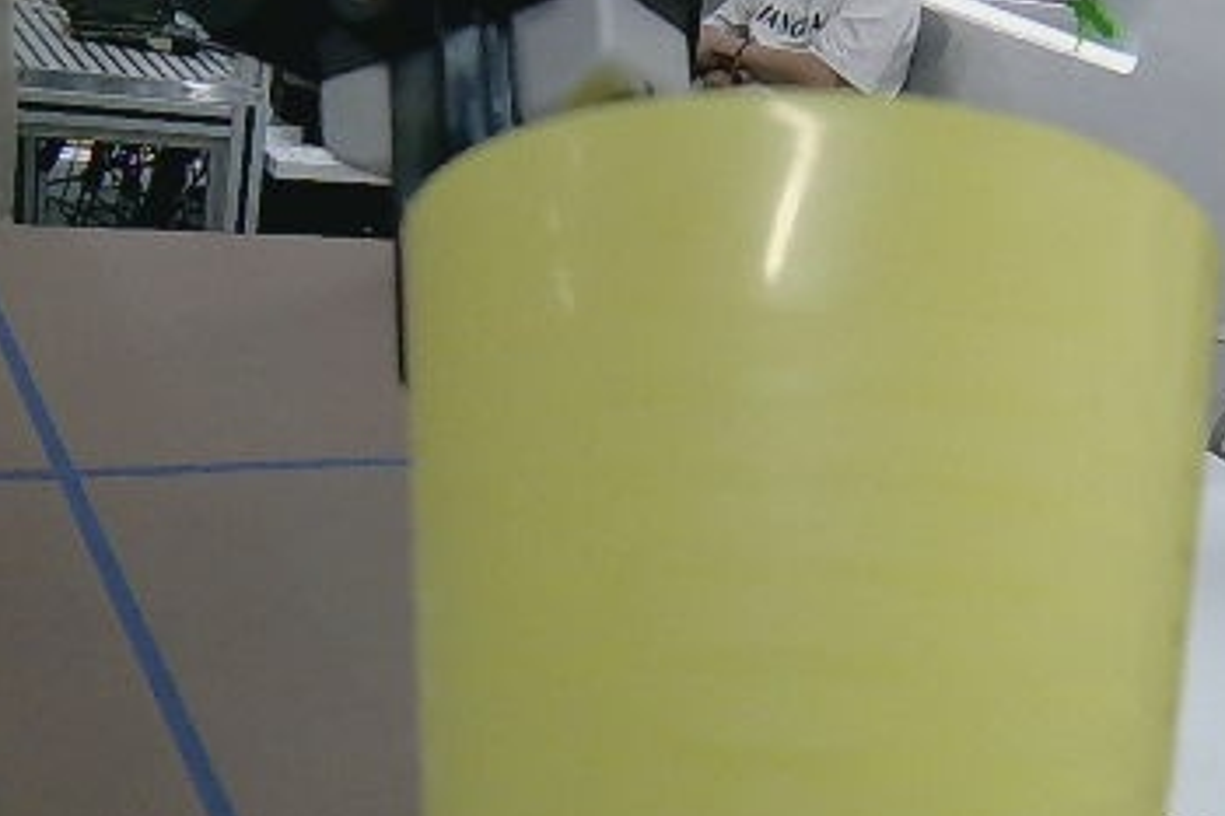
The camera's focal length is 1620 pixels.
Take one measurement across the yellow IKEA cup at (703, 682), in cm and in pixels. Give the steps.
Physical span ≈ 6.8 cm
Edges: (422, 668), (1174, 707)
Span in the image = sqrt((1174 - 422)^2 + (707 - 668)^2) = 753 px
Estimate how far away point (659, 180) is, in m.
0.13
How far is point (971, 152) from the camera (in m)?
0.13
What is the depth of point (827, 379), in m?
0.13
